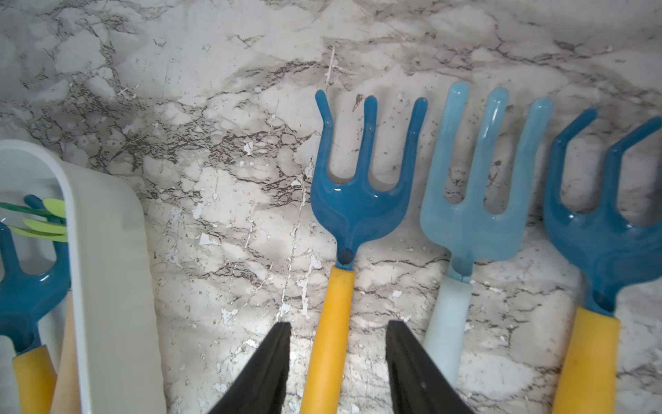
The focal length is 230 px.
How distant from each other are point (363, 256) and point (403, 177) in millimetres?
60

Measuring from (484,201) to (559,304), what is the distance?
0.076 metres

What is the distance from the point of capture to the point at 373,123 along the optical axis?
0.170 metres

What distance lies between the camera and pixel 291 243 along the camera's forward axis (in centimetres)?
17.9

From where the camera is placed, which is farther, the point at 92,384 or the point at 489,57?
the point at 489,57

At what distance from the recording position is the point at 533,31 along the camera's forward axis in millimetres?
161

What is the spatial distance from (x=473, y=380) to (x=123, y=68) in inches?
14.34

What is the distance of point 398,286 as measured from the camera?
16.6 cm

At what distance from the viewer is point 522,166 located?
0.153 m

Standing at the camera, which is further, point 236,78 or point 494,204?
point 236,78

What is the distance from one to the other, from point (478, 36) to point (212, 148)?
21.7cm

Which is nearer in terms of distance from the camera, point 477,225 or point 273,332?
point 273,332

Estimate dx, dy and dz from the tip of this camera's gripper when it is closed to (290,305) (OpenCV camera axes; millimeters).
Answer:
(-32, 20, 82)

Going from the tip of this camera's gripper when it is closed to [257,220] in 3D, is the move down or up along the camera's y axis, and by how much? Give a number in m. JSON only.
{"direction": "up", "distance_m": 0.040}

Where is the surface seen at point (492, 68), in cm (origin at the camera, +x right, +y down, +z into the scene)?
(11.4, -9.0, 16.4)

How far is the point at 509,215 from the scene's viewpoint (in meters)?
0.149

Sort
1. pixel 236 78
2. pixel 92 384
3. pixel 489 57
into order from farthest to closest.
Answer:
pixel 236 78 → pixel 489 57 → pixel 92 384

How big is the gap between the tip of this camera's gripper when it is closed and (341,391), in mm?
106

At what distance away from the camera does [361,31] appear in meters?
0.178

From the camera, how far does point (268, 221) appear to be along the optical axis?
0.599 ft

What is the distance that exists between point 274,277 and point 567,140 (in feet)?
0.720

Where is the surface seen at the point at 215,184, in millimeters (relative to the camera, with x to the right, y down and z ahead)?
(-95, -16, 190)

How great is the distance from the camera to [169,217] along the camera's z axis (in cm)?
19.4

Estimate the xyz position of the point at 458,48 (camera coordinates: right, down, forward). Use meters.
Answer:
(0.092, -0.106, 0.168)

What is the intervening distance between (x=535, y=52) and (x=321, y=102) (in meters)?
0.152

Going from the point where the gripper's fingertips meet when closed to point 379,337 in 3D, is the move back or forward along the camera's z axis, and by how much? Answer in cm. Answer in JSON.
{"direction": "forward", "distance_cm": 7.1}

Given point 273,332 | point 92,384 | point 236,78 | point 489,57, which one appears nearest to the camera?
point 273,332
